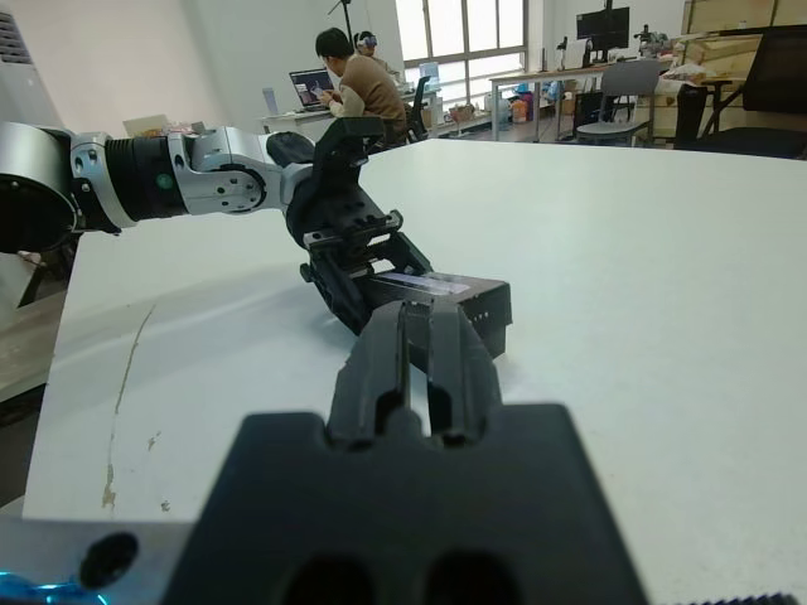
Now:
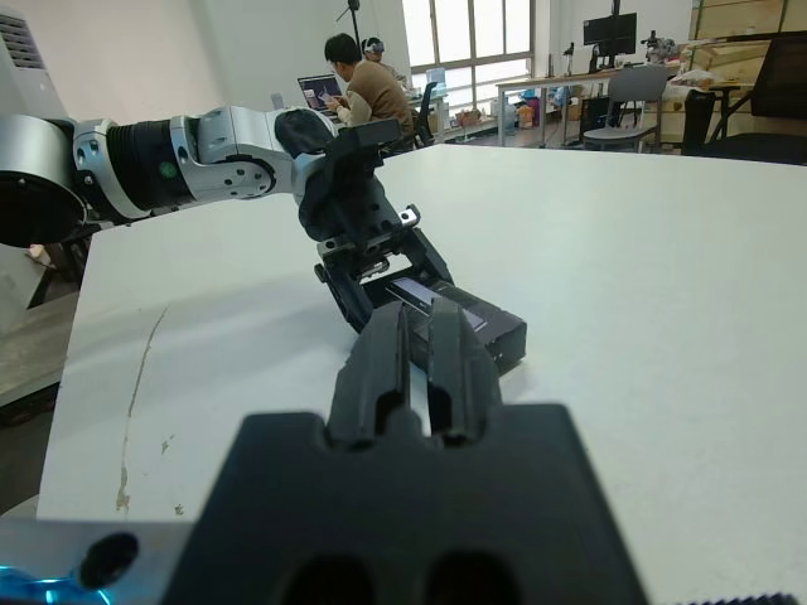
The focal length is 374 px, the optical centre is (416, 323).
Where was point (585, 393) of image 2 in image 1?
[575, 385]
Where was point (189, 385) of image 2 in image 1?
[177, 380]
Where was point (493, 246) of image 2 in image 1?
[485, 240]
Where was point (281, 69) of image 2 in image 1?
[273, 66]
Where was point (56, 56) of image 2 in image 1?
[44, 51]
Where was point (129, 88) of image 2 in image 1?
[118, 83]
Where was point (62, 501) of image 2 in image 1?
[47, 499]
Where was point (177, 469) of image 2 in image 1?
[164, 465]
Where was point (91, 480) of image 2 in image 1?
[77, 477]
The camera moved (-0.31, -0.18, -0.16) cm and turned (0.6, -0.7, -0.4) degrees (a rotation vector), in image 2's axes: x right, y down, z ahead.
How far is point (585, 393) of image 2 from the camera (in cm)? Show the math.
Same point in image 1: (575, 385)
Lens distortion: small
Corrected for the turn = (575, 385) rotated by (-0.6, 0.7, 0.4) degrees = (580, 391)
Shift in x = 580 - 585 = -5 px, too small to triangulate
Depth by eye ≈ 18.8 cm
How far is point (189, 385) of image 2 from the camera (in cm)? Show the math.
Same point in image 1: (177, 380)
Lens distortion: small
Corrected for the turn = (177, 380) rotated by (-0.6, 0.7, 0.4) degrees = (183, 382)
Shift in x = 183 - 189 = -6 px, too small to triangulate
Depth by eye ≈ 24.5 cm
